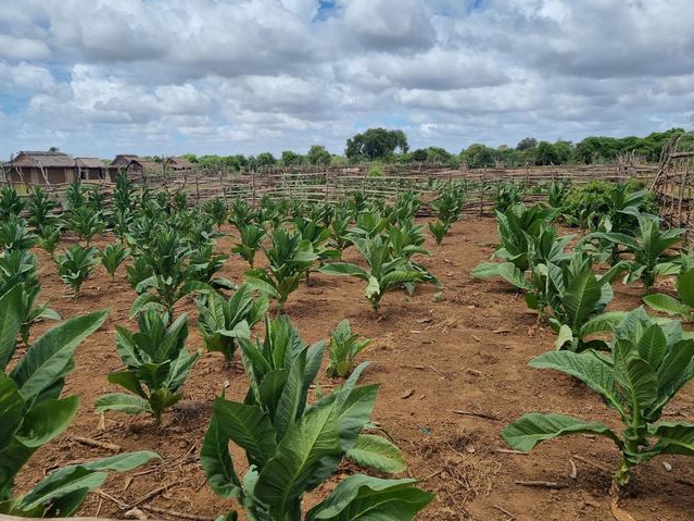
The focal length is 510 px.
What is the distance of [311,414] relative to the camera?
5.52 feet

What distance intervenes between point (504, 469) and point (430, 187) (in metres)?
19.4

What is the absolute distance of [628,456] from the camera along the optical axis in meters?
2.55

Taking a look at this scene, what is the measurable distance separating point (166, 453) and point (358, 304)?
3720 mm

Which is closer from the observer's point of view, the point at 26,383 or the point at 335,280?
the point at 26,383

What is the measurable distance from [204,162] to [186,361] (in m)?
74.4

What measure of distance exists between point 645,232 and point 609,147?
62.5m

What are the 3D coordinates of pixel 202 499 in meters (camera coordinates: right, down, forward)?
(-0.76, 1.25, 2.68)

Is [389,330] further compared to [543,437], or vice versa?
[389,330]

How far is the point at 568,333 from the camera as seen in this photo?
3770 mm

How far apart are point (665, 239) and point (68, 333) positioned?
5746 millimetres

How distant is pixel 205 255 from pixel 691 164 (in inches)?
422

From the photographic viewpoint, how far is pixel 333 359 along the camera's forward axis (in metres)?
4.06

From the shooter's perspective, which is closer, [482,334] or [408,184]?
[482,334]

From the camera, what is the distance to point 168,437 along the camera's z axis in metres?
3.27

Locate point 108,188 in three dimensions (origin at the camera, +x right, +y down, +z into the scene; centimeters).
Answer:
(-1053, -316, 2247)

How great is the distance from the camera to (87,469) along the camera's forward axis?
190 cm

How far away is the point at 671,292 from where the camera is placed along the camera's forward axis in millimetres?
6548

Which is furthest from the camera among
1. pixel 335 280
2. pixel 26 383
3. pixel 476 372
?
pixel 335 280

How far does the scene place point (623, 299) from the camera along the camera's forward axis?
6.21 metres

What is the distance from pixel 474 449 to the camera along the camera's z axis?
3.09 m

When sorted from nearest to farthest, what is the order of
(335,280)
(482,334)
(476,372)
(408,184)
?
(476,372)
(482,334)
(335,280)
(408,184)

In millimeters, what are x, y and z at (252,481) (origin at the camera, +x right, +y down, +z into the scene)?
(-364, 849, 1964)
